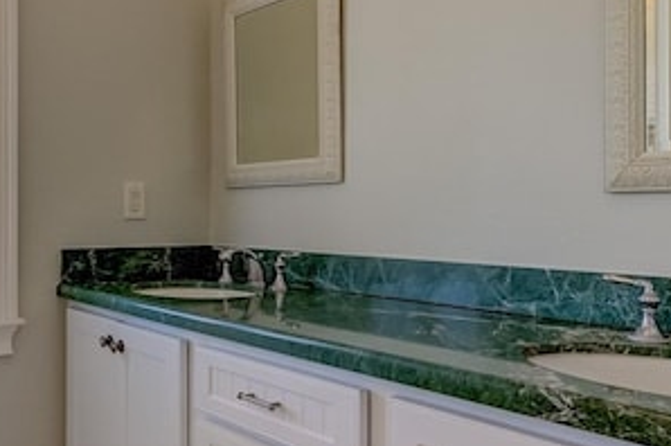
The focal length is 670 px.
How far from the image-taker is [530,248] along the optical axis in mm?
1587

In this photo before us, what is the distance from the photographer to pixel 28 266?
76.4 inches

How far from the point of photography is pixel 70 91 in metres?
2.03

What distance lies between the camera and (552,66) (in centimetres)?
154

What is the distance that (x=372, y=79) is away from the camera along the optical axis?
188 centimetres

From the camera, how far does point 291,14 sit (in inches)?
82.4

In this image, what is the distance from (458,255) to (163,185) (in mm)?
1076

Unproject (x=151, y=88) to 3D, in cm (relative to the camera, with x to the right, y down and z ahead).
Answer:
(-64, -46, 224)

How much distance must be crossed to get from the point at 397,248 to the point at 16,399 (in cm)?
122

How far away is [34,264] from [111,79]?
66cm

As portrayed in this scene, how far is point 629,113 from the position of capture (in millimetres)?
1425

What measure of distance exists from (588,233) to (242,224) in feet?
3.84

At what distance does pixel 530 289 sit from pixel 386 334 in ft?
1.43

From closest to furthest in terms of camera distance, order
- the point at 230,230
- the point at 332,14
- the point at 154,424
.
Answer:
the point at 154,424 < the point at 332,14 < the point at 230,230

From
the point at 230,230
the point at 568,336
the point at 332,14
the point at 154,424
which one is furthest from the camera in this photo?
the point at 230,230

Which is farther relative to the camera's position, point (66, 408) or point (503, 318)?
point (66, 408)

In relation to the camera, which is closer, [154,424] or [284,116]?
[154,424]

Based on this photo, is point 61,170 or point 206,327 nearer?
point 206,327

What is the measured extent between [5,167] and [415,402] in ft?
4.60

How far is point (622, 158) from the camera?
4.71ft

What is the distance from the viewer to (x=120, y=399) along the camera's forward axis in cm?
175

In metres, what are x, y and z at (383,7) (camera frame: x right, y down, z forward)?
(0.12, -0.58, 1.85)

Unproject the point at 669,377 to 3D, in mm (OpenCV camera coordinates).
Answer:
(542, 255, 1250)
